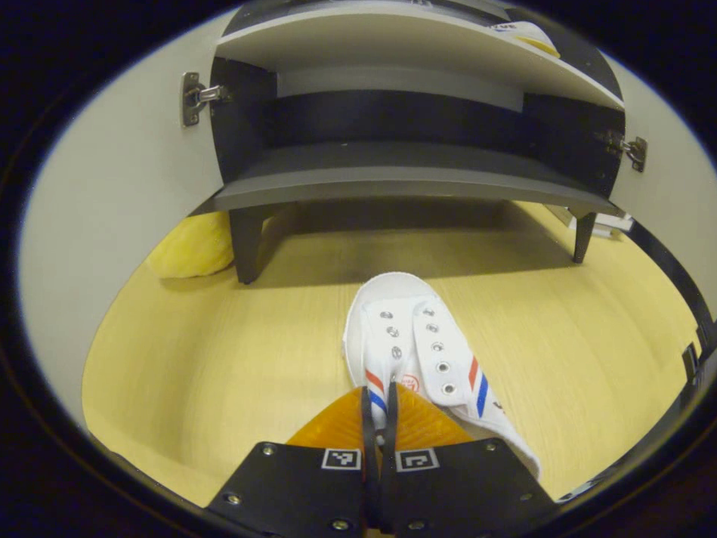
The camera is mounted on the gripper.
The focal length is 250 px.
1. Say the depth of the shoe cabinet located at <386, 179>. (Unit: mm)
164 millimeters
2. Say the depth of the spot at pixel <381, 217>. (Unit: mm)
357 millimeters
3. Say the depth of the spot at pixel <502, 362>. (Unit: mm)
170 millimeters
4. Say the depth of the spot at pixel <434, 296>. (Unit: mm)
193 millimeters
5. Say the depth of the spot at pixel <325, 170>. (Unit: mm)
192 millimeters
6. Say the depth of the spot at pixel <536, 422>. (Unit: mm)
118 millimeters
